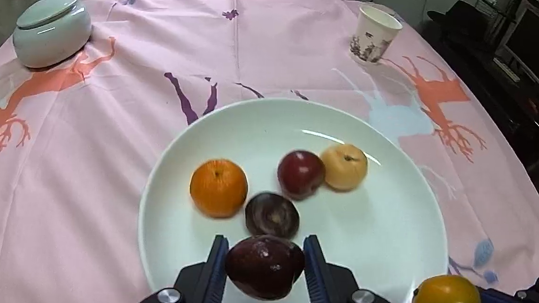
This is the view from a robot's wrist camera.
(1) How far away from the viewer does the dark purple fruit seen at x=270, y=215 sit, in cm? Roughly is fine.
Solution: around 21 centimeters
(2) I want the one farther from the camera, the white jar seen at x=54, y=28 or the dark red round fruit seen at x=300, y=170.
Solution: the white jar
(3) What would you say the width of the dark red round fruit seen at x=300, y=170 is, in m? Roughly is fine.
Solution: around 0.04 meters
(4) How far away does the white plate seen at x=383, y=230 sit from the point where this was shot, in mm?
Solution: around 245 millimeters
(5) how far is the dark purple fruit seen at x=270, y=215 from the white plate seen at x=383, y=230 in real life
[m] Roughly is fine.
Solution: around 0.11 meters
